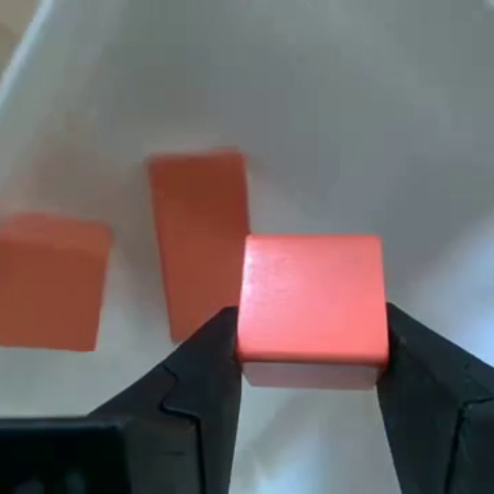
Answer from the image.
> Which object lies further away from the lens, the red block at pixel (x=312, y=323) or the white tray at pixel (x=446, y=132)?
The white tray.
> I need the width of the red block at pixel (x=312, y=323). Measure in cm. Write numbers in words.
Three centimetres.
